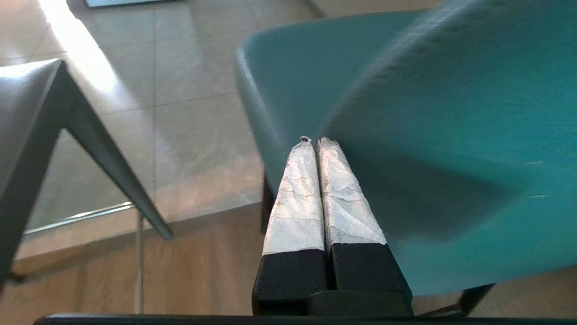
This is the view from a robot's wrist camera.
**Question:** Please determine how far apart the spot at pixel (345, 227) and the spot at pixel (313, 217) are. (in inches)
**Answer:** Somewhere around 0.4 inches.

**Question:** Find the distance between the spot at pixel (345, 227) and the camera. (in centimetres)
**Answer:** Somewhere near 8.6 centimetres.

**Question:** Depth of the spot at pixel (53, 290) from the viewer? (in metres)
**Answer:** It's about 0.738 metres away.

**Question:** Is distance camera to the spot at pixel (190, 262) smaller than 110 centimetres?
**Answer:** yes

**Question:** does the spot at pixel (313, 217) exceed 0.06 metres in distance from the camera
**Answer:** yes

